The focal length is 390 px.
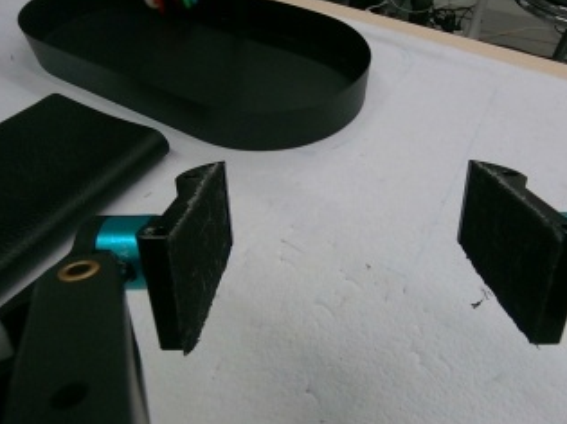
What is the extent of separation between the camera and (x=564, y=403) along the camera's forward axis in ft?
0.477

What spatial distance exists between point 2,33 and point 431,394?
0.444m

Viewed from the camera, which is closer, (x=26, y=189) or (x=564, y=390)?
(x=564, y=390)

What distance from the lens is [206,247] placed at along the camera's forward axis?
0.093 m

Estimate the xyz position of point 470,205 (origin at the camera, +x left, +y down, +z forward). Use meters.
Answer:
(-0.052, -0.002, 0.105)

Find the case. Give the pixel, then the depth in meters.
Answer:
(13, 200), 0.201 meters

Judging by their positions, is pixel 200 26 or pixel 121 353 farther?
pixel 200 26

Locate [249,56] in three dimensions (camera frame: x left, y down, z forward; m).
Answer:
(0.028, -0.132, 0.334)

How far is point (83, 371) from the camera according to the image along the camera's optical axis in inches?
2.01

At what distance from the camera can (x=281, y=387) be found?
0.510 ft

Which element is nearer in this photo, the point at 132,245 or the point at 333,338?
the point at 132,245

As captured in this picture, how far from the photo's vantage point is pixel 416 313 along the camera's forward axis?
0.174 m

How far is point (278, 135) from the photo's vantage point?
24.3cm

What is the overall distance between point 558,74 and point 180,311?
386 millimetres

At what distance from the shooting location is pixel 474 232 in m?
0.104

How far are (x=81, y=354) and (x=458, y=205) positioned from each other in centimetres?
20.8

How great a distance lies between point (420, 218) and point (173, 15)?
32.1cm

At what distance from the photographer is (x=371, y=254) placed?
0.645 feet
